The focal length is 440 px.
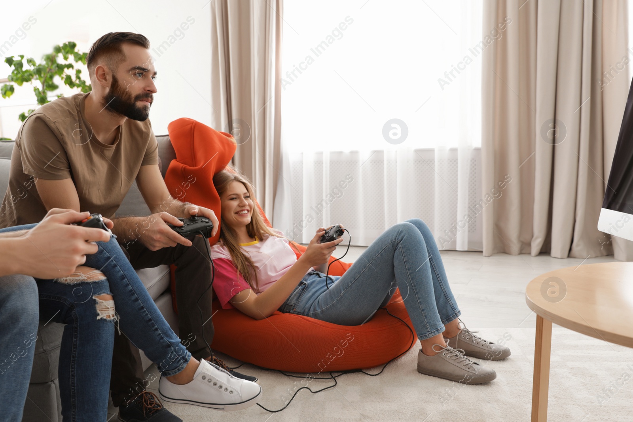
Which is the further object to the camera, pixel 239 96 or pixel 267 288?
pixel 239 96

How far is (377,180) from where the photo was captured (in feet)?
10.8

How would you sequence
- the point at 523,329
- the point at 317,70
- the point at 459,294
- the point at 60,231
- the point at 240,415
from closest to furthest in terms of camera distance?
the point at 60,231 < the point at 240,415 < the point at 523,329 < the point at 459,294 < the point at 317,70

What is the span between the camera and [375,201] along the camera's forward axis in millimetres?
3324

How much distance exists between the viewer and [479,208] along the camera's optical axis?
306 cm

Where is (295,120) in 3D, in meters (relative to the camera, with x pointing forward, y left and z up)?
(3.40, 0.16, 0.69)

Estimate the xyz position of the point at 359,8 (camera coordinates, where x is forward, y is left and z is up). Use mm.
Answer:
(3172, -306, 1442)

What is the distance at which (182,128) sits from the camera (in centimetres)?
175

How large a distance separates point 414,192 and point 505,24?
1.22 metres

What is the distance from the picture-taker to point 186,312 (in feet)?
4.30

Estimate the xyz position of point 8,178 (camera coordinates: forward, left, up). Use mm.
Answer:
(1480, 1025, 109)

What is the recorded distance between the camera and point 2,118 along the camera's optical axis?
3910 millimetres

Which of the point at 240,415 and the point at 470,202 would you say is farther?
the point at 470,202

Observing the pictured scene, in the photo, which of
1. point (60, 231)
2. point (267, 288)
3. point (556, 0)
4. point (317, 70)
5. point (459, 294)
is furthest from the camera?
point (317, 70)

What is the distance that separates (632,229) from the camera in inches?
42.3

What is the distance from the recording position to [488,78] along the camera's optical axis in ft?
9.45

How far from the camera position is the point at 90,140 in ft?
4.39

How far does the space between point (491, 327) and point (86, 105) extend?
1683 mm

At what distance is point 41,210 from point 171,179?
483 millimetres

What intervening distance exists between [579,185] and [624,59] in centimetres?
77

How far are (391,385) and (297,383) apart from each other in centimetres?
29

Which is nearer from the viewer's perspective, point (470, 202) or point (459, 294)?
point (459, 294)

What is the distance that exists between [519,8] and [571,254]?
1599 millimetres
